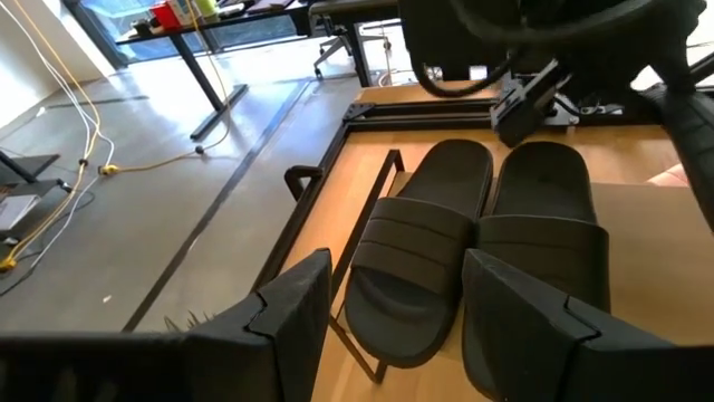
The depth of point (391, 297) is twenty-eight centimetres.
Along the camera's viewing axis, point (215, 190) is two hundred thirty-two centimetres out.
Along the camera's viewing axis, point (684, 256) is twenty-seven centimetres out.
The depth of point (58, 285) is two hundred seven centimetres.
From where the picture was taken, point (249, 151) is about two hundred fifty-six centimetres away.
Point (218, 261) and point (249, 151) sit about ninety-six centimetres from each other.
